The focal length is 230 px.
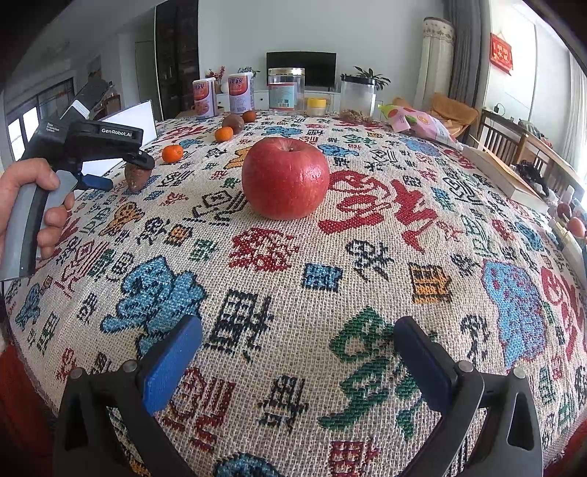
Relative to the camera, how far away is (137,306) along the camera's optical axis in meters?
0.111

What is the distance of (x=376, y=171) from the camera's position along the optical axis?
0.245 m

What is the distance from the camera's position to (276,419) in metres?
0.077

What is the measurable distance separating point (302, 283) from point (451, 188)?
24.1cm

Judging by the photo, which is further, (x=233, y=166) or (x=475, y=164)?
(x=475, y=164)

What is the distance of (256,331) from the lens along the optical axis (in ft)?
0.357

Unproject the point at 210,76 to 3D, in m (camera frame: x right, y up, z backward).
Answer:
(-1.167, 2.357, -2.182)

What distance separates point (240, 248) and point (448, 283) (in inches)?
5.69

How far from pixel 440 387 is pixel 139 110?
566 mm

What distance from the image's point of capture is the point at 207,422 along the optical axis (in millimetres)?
73

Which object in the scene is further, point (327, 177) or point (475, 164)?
point (475, 164)

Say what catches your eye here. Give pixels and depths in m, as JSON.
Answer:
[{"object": "red apple", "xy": [285, 179], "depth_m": 0.138}]

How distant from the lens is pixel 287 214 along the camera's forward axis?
0.156 meters

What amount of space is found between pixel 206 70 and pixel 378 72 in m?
2.205

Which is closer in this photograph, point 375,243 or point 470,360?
point 470,360

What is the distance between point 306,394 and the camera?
86 mm

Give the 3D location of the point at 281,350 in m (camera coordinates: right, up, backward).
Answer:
(-0.008, -0.047, -0.102)

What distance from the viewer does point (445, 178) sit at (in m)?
0.245
